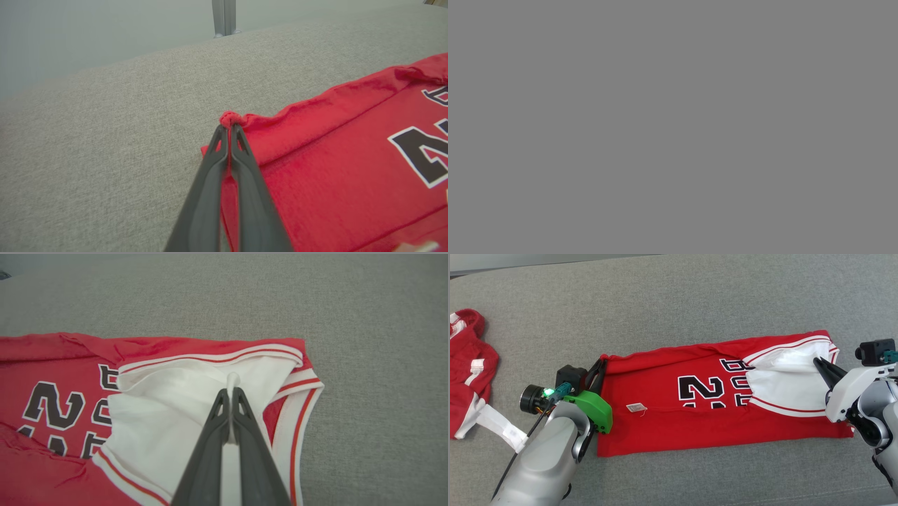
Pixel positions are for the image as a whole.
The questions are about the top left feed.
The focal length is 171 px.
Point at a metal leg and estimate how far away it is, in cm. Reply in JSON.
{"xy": [224, 17], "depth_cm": 53.7}
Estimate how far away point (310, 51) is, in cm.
22.4
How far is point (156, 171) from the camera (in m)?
0.13
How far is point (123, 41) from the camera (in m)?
0.49
